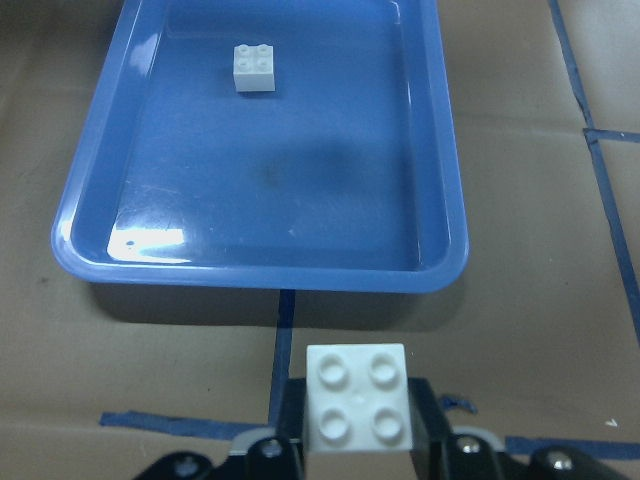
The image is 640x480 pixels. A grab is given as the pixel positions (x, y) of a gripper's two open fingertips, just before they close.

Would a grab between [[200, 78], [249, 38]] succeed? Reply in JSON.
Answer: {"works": false, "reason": "slips"}

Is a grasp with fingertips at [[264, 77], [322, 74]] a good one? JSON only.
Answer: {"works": false, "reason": "finger_hits_object"}

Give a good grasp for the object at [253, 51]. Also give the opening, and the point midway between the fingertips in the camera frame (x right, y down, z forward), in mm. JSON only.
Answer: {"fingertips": [[222, 74], [286, 74]], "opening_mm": 53, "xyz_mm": [-57, -140, 392]}

